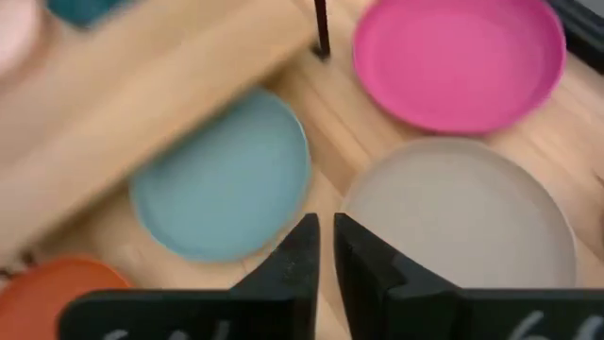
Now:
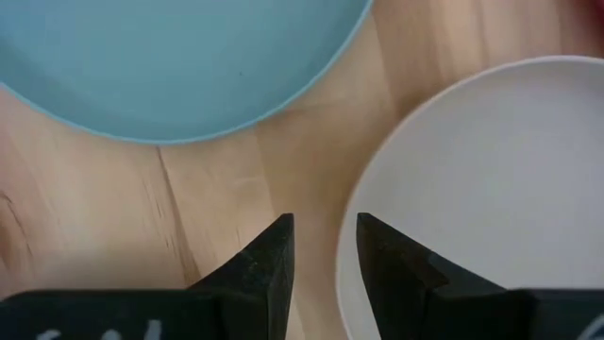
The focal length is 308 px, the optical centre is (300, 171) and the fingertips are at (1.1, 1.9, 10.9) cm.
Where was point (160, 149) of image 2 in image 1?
[243, 261]
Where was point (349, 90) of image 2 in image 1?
[318, 198]
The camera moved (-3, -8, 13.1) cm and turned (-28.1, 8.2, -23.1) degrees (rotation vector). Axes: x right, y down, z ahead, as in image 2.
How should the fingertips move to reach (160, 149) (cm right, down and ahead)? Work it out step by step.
In image 1: (243, 261)
Lens distortion: small
Corrected for the turn = (243, 261) rotated by (28.1, -8.2, 23.1) degrees = (195, 71)
Shift in y = 71 - 149 = -78 px
Pixels from centre = 71 - 171 = -100 px
Depth = (focal length * move down - pixels from centre * move ahead) / shift = (308 * (-8) - (-100) * 13.1) / (-78) = (-2464 - (-1310)) / (-78) = -1154 / (-78) = 14.8 cm
Right of the camera = (x - centre x) * depth / focal length = (160 - 300) * 14.8 / 308 = -6.7 cm
Down from the camera = (y - centre y) * depth / focal length = (149 - 171) * 14.8 / 308 = -1.1 cm
Offset = (right, down, depth) - fingertips = (-6.7, -1.1, 14.8) - (1.1, 1.9, 10.9) = (-7.8, -3.0, 3.9) cm
Between the fingers? no
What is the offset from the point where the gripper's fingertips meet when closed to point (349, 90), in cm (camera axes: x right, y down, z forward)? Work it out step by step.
In image 1: (318, 198)
Lens distortion: small
Corrected for the turn = (318, 198) rotated by (28.1, -8.2, 23.1) degrees = (293, 40)
Shift in x = 293 - 349 = -56 px
Pixels from centre = 293 - 300 = -7 px
Depth = (focal length * move right - pixels from centre * move ahead) / shift = (308 * (-3) - (-7) * 13.1) / (-56) = (-924 - (-91.7)) / (-56) = -832.3 / (-56) = 14.9 cm
Right of the camera = (x - centre x) * depth / focal length = (349 - 300) * 14.9 / 308 = 2.4 cm
Down from the camera = (y - centre y) * depth / focal length = (90 - 171) * 14.9 / 308 = -3.9 cm
Offset = (right, down, depth) - fingertips = (2.4, -3.9, 14.9) - (1.1, 1.9, 10.9) = (1.3, -5.8, 4.0) cm
Between the fingers? no
